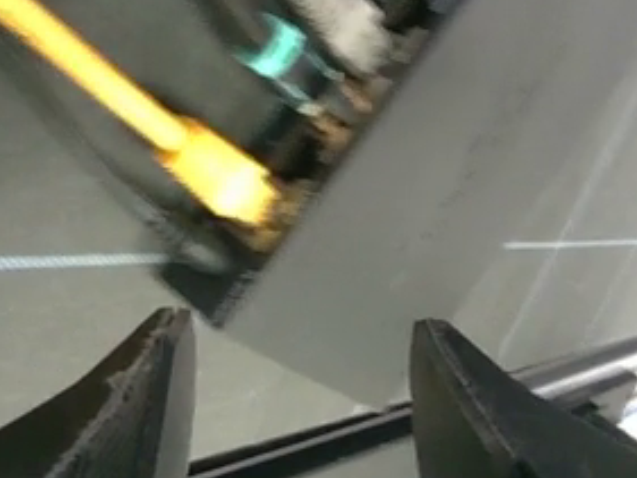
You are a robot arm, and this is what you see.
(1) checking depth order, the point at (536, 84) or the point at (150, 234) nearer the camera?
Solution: The point at (150, 234)
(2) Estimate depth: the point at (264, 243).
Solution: About 0.203 m
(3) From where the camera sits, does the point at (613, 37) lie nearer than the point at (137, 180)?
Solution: No
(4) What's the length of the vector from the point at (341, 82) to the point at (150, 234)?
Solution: About 0.056 m
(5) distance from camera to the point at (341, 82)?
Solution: About 0.199 m
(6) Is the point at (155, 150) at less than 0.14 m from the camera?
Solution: No
